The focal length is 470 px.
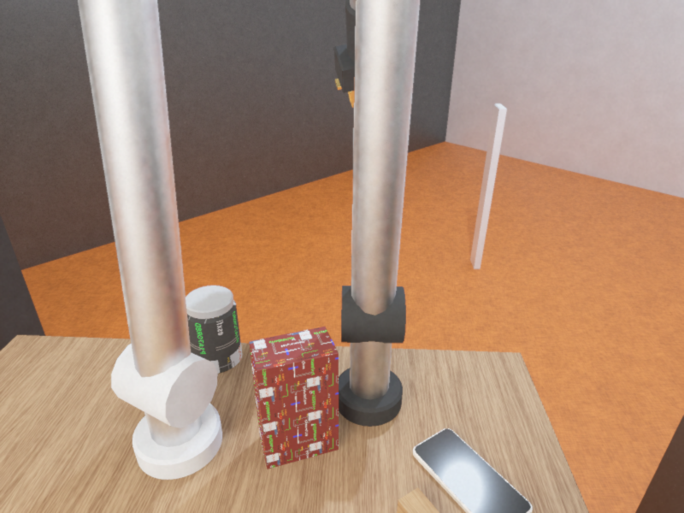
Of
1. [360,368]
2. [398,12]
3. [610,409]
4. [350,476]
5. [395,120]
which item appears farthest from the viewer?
[610,409]

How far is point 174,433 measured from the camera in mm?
588

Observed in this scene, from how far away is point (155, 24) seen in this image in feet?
1.384

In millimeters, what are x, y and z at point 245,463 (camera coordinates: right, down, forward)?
(-126, 272, 617)

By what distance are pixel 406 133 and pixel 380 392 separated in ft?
1.206

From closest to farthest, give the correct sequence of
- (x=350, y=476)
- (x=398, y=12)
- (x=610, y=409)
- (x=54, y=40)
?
1. (x=398, y=12)
2. (x=350, y=476)
3. (x=610, y=409)
4. (x=54, y=40)

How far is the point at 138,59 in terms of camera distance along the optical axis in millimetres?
415

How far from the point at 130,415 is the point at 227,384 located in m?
0.144

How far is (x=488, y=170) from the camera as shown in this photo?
7.188 ft

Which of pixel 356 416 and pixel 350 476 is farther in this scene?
pixel 356 416

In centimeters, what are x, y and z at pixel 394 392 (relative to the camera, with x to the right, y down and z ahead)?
(7.6, 19.7, 68.2)

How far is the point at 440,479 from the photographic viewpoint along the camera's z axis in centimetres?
59.0

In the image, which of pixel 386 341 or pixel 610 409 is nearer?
pixel 386 341

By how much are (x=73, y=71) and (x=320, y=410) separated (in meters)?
2.346

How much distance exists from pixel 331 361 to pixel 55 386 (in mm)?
480

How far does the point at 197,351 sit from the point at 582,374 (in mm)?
1538

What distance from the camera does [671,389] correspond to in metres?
1.686

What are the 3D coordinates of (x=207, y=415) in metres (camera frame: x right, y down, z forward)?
(-0.184, 0.217, 0.644)

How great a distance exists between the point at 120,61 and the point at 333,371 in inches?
15.38

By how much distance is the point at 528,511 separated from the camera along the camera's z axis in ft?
1.815

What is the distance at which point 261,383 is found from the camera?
1.770ft

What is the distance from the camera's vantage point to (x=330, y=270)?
2412 mm

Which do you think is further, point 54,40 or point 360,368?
point 54,40
